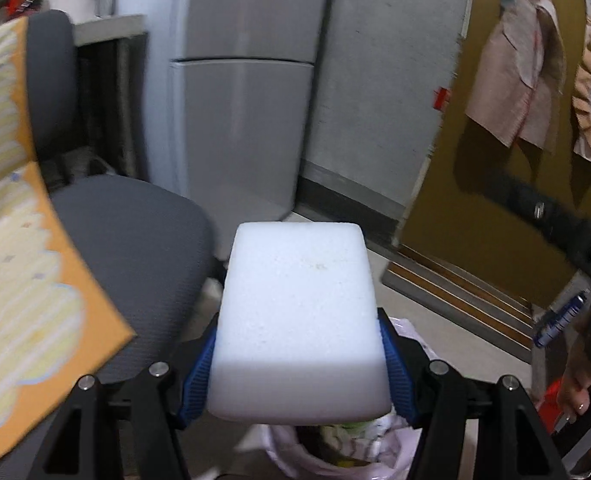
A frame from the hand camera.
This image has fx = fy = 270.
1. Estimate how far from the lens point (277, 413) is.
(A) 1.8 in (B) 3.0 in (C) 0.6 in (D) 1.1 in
(B) 3.0 in
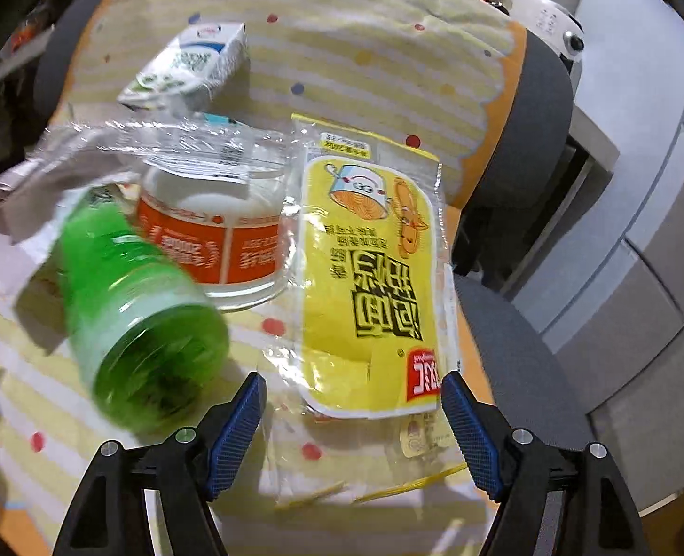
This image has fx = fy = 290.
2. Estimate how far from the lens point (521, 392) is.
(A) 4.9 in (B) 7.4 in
(B) 7.4 in
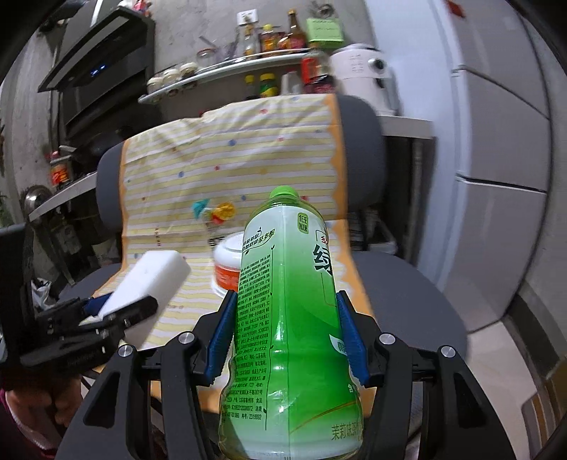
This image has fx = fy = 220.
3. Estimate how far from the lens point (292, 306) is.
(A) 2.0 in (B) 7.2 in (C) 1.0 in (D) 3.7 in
(D) 3.7 in
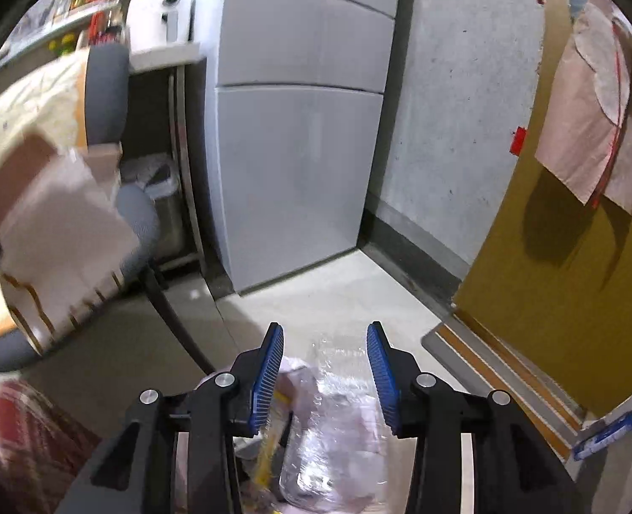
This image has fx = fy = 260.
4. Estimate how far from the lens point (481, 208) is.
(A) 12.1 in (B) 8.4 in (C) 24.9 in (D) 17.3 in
(C) 24.9 in
